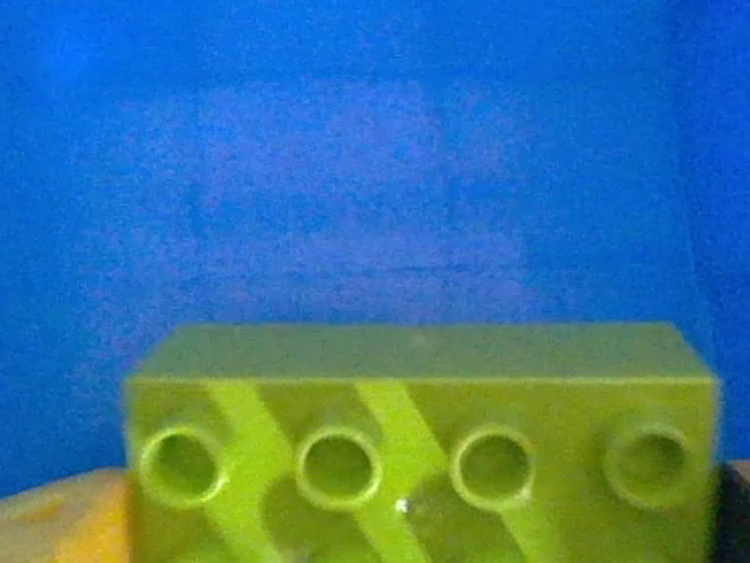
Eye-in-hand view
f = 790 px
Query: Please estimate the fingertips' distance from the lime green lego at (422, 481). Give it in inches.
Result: 0.4 in
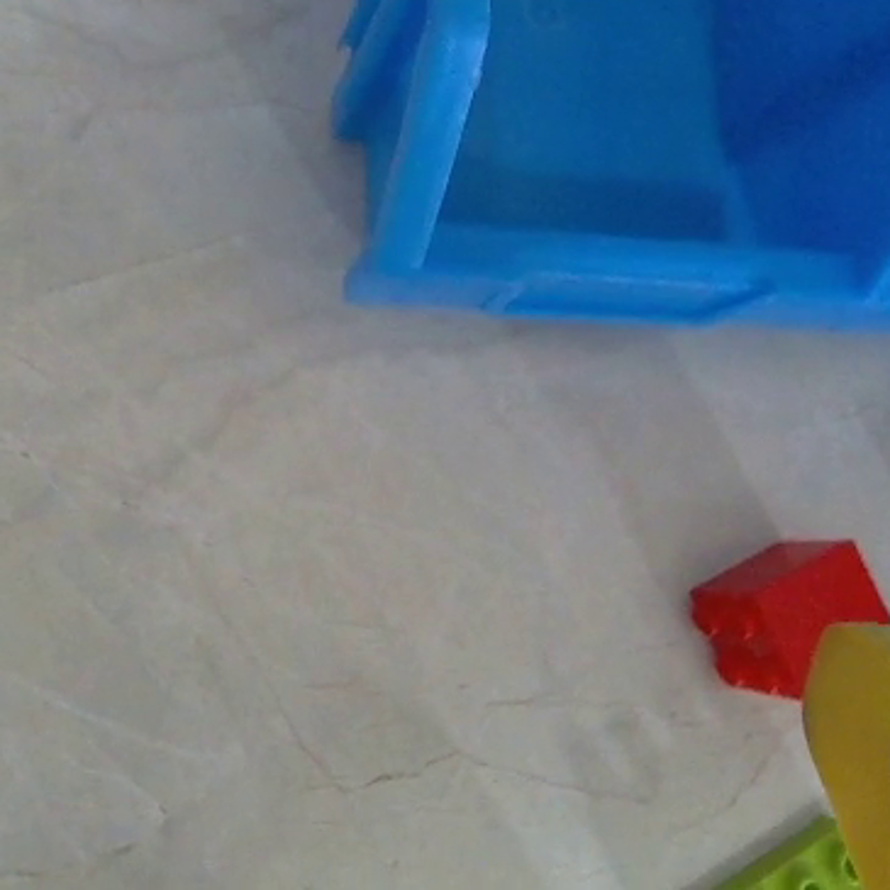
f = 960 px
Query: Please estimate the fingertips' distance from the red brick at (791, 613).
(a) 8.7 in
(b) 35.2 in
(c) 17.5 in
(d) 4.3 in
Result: (a) 8.7 in
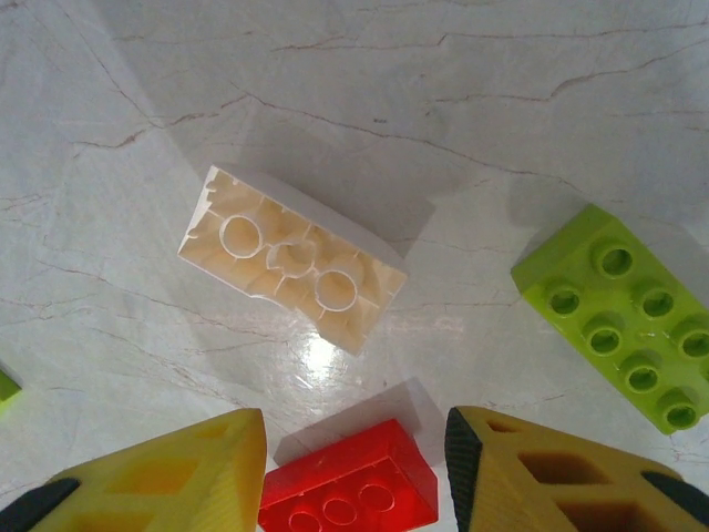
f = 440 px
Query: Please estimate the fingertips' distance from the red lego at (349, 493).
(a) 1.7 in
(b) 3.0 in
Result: (b) 3.0 in
